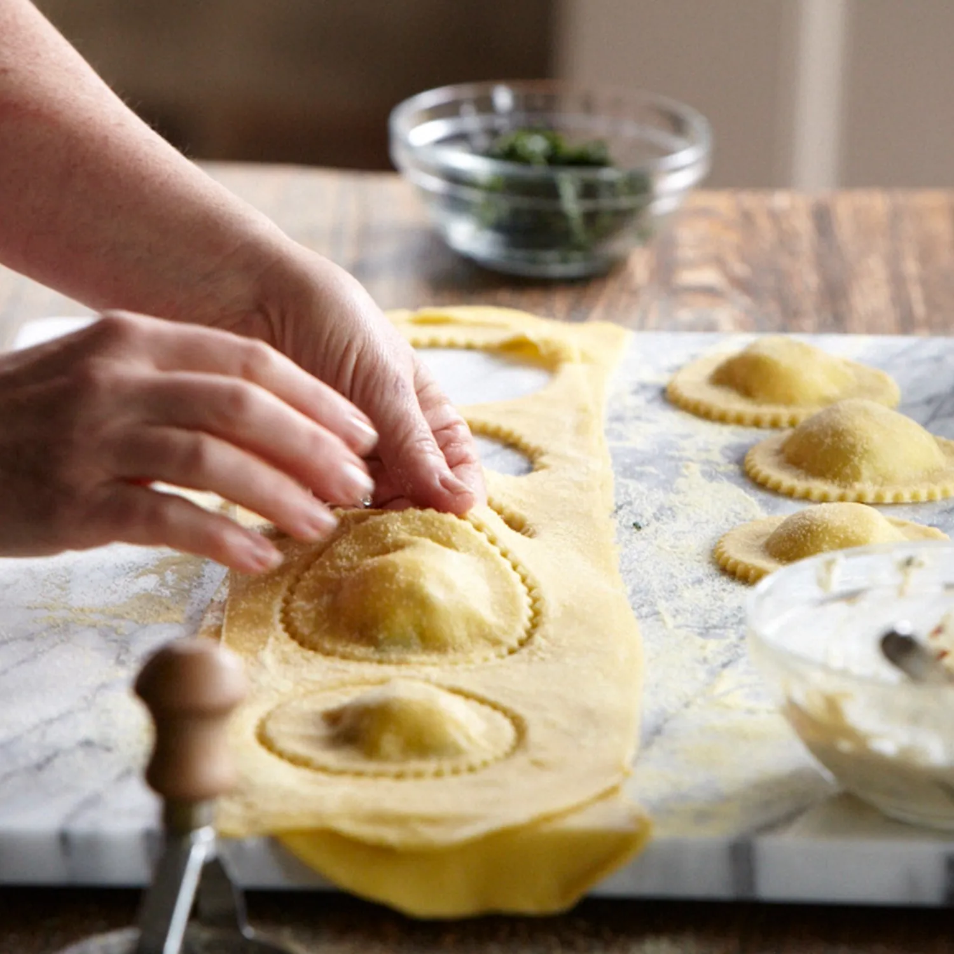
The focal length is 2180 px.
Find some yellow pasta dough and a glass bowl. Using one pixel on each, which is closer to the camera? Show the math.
Yellow pasta dough: pixel (456, 666), depth ≈ 64.7 cm
Glass bowl: pixel (549, 194), depth ≈ 102.3 cm
Compare the depths: 64.7 < 102.3
Closer to the camera: yellow pasta dough
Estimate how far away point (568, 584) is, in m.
0.70
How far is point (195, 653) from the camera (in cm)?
51.0
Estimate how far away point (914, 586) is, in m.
0.62
